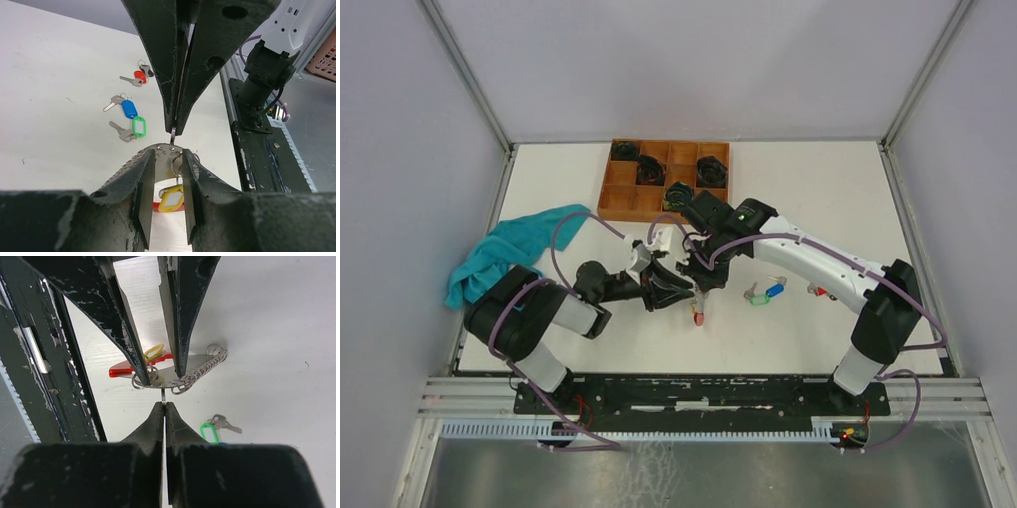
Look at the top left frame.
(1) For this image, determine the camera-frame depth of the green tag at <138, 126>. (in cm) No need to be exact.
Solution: Estimated at 35 cm.
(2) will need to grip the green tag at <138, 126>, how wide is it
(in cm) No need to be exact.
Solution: 2 cm or so.
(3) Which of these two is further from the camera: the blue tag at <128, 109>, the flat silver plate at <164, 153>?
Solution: The blue tag is the more distant one.
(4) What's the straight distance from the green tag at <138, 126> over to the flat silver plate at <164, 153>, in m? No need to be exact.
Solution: Roughly 0.20 m in a straight line.
